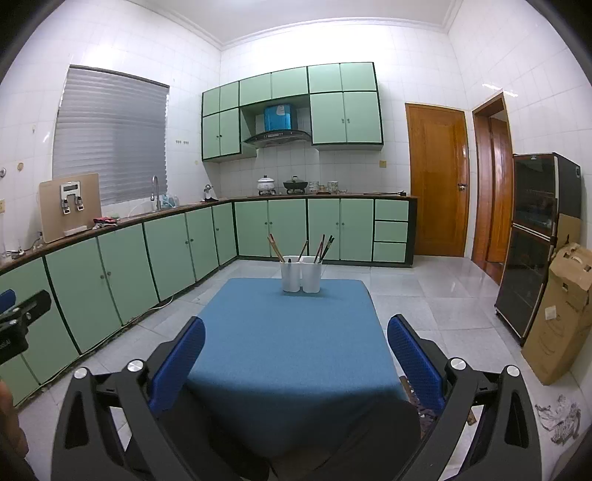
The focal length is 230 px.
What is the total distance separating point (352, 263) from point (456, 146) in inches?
83.46

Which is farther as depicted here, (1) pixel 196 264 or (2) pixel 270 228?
(2) pixel 270 228

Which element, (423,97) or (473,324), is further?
(423,97)

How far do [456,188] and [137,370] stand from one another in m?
3.259

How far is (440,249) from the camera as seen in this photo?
264.3 cm

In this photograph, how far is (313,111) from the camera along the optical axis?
2.193 meters

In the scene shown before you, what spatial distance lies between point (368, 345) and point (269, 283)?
516 millimetres

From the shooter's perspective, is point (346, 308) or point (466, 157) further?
point (466, 157)

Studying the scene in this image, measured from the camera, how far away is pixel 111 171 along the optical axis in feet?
4.944

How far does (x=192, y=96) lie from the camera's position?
2320 millimetres

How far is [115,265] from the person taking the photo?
1.223 metres

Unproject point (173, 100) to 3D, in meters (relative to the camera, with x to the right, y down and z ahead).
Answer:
(-1.518, -1.873, 2.044)

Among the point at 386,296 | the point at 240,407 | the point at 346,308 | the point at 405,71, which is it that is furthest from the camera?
the point at 405,71

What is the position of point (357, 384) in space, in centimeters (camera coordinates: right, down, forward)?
(13.0, 28.1, 41.2)

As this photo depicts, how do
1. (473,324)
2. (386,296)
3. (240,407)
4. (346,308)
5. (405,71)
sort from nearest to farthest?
(240,407) < (346,308) < (473,324) < (386,296) < (405,71)

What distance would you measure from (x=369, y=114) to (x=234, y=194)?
7.220 feet

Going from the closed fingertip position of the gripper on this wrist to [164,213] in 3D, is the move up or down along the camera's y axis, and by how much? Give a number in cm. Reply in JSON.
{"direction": "up", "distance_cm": 36.1}

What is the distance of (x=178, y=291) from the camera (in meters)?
1.862

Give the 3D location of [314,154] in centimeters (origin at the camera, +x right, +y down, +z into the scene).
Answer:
(23.6, -127.0, 277.8)

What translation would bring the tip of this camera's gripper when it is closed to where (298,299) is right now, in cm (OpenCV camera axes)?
(0.8, 13.3, 67.1)

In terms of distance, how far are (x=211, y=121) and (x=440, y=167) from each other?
10.164 feet

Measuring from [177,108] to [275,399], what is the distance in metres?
3.098

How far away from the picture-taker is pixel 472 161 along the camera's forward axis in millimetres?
2128

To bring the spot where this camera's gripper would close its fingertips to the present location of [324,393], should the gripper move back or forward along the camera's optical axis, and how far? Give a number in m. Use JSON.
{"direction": "forward", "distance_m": 0.273}

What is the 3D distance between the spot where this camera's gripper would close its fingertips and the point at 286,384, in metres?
0.387

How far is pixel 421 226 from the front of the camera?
263.8cm

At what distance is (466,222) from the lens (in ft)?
7.927
